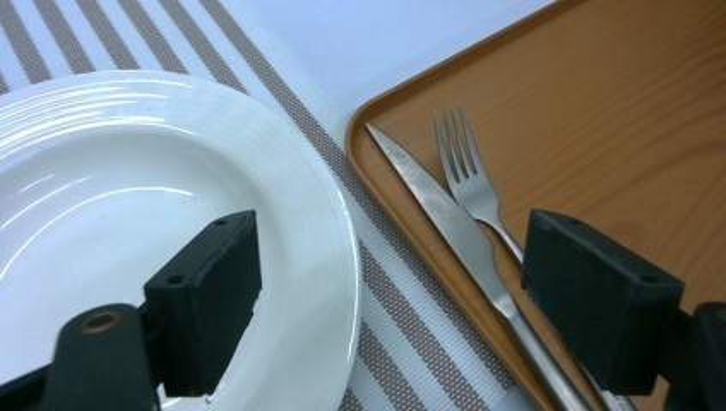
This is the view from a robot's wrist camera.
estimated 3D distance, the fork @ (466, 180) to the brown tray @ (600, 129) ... 0.101 m
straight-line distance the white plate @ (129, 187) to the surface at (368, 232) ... 0.123 m
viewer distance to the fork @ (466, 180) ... 0.203 m
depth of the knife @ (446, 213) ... 0.195 m
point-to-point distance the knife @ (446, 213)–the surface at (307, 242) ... 0.076 m
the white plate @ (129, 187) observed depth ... 0.185 m
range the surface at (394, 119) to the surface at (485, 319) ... 0.122 m
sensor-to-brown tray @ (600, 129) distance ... 0.230 m
